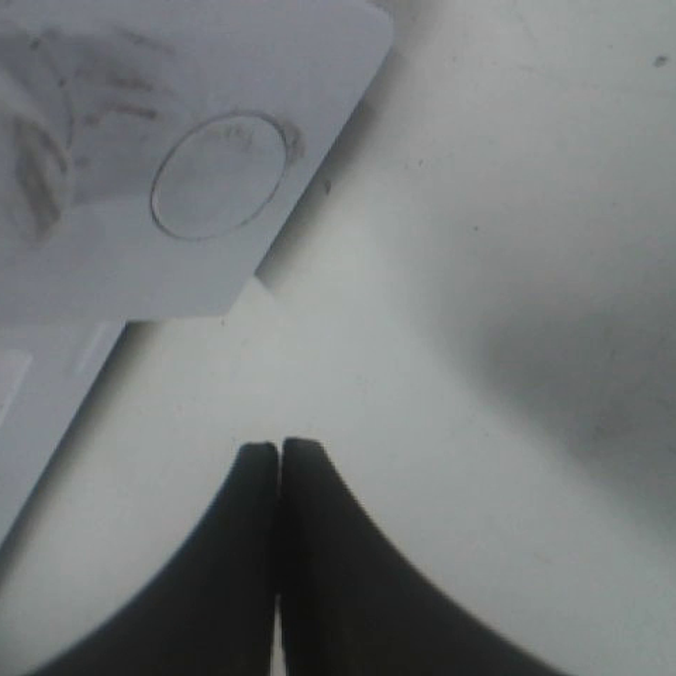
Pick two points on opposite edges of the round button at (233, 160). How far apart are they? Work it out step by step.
Real size ≈ 3.5 cm
Endpoints: (172, 235), (267, 120)
Size in the image = √((267 − 172)² + (235 − 120)²) = 149 px
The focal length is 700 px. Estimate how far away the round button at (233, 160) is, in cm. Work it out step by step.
Depth = focal length × real size / size in the image = 700 × 3.5 / 149 = 16.4 cm
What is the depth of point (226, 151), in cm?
15.6
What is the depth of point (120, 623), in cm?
6.8
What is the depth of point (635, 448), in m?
0.145
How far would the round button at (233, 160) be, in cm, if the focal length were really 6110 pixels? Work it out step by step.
Depth = focal length × real size / size in the image = 6110 × 3.5 / 149 = 143.5 cm
